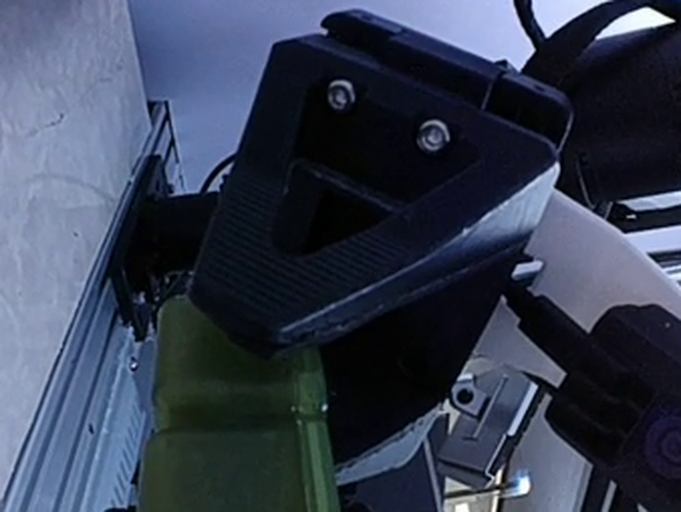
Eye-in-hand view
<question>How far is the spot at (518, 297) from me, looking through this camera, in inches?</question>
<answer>Roughly 7.0 inches.</answer>
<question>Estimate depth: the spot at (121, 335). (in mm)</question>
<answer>468 millimetres from the camera.</answer>
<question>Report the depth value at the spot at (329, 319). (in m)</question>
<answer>0.102 metres, roughly.</answer>
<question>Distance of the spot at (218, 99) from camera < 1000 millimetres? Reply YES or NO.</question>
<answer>YES</answer>
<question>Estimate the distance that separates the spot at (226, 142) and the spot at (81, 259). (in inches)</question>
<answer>Approximately 14.6 inches.</answer>
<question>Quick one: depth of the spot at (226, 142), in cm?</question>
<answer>75.4 centimetres, roughly.</answer>
